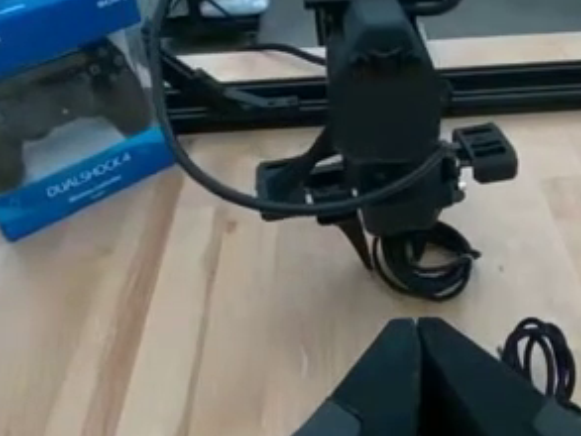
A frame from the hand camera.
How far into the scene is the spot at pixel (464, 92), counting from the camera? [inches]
25.5 in
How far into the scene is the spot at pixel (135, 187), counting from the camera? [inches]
24.3 in
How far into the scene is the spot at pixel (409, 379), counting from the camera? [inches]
3.1 in
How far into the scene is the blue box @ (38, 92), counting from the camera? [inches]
20.9 in
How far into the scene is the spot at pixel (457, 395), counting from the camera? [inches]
2.9 in
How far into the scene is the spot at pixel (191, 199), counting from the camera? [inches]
23.2 in
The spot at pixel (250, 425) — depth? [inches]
15.8 in
